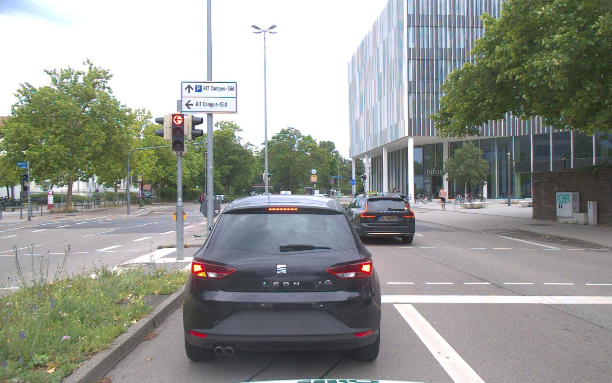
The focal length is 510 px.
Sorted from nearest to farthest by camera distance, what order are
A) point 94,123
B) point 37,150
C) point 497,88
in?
point 497,88 < point 37,150 < point 94,123

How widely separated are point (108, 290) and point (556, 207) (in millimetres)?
23290

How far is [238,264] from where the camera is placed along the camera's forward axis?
3.99 meters

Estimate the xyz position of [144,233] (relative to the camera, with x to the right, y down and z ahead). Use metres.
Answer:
(-7.01, 1.79, 21.71)

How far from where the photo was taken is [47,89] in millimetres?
43600

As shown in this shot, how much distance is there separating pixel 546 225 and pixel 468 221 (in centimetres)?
544

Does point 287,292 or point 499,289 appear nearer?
point 287,292

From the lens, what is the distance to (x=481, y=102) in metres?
20.8

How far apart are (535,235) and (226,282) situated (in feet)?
58.6

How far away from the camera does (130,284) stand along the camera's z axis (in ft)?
23.4

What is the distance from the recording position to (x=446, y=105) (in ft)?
81.3

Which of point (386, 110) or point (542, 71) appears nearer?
point (542, 71)

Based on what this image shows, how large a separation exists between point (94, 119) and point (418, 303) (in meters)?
44.9

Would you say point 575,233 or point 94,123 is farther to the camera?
point 94,123

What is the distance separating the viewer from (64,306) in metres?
5.54

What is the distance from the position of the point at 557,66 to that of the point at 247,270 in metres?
14.8

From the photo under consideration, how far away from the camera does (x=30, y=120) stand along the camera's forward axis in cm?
4184

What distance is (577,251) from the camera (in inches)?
553

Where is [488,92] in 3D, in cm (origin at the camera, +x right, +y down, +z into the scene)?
(727, -376, 2108)

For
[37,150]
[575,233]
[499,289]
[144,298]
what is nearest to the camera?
[144,298]

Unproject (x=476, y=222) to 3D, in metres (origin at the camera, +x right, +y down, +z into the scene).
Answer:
(8.39, 1.65, 26.07)

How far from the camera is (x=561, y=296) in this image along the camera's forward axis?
7524mm

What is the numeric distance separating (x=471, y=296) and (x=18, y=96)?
148ft
